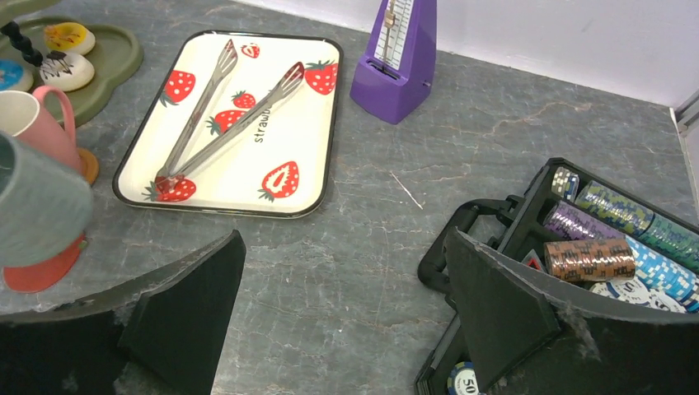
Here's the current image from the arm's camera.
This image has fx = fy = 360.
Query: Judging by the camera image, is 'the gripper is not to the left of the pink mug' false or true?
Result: True.
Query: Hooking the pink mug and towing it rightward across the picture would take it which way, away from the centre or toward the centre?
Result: Toward the centre.
